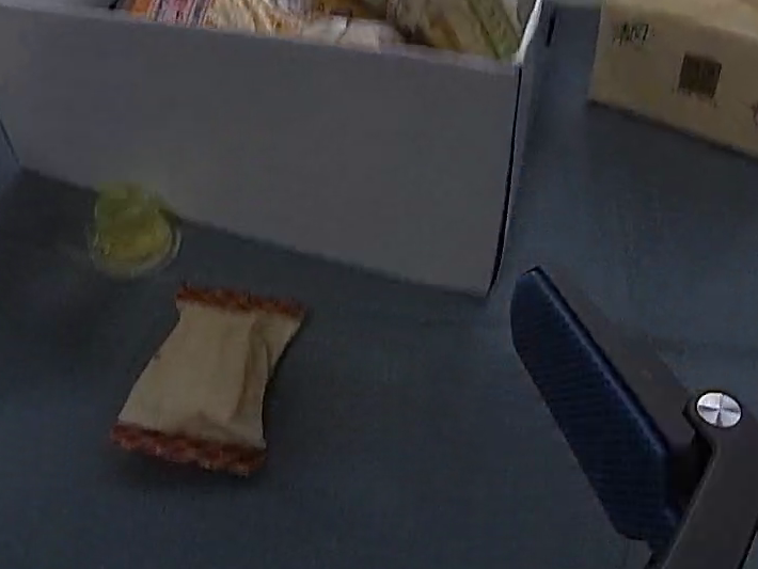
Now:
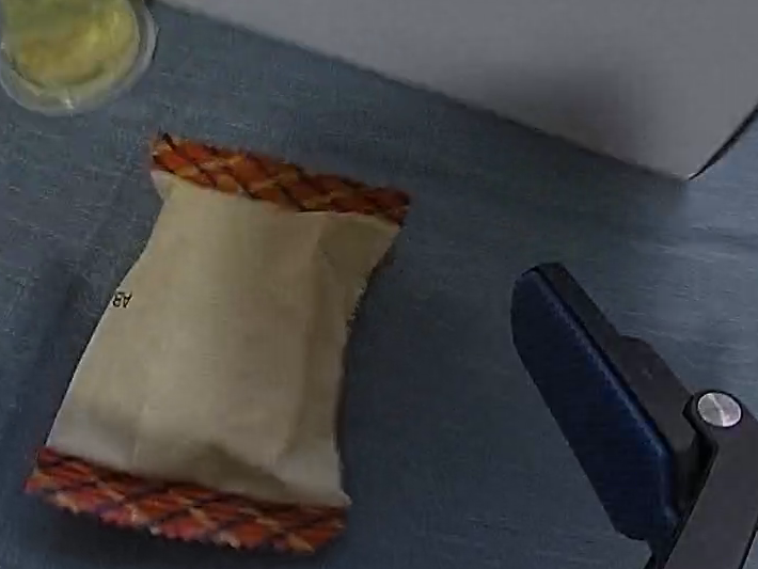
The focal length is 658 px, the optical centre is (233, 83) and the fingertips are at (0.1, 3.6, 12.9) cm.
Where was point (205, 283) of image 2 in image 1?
[197, 348]
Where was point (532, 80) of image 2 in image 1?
[378, 248]
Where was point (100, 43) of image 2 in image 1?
[150, 241]
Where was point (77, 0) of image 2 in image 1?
[138, 218]
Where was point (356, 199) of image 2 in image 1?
[276, 307]
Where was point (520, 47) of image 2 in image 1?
[363, 229]
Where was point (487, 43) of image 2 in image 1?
[347, 229]
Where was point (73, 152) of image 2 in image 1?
[135, 298]
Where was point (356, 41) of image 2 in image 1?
[287, 234]
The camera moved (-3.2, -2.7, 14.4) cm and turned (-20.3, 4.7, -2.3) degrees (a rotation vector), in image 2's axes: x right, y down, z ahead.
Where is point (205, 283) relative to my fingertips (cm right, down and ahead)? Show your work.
Same point in image 1: (197, 348)
Lens distortion: too large to triangulate
Estimated depth ≈ 12.3 cm
Right of the camera ≈ -0.5 cm
Down from the camera ≈ 3.9 cm
From the fingertips = (right, down, depth) - fingertips = (-0.5, 3.9, 12.3) - (0.1, 3.6, 12.9) = (-0.6, 0.3, -0.6) cm
Would closing now pinch that exact spot? yes
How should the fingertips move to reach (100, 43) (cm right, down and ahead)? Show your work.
Same point in image 1: (150, 241)
Lens distortion: too large to triangulate
Estimated depth ≈ 16.9 cm
Right of the camera = (x - centre x) · depth / focal length = (100 - 233) · 16.9 / 658 = -3.4 cm
Down from the camera = (y - centre y) · depth / focal length = (43 - 83) · 16.9 / 658 = -1.0 cm
From the fingertips = (right, down, depth) - fingertips = (-3.4, -1.0, 16.9) - (0.1, 3.6, 12.9) = (-3.5, -4.6, 4.0) cm
Would closing now pinch that exact spot? no
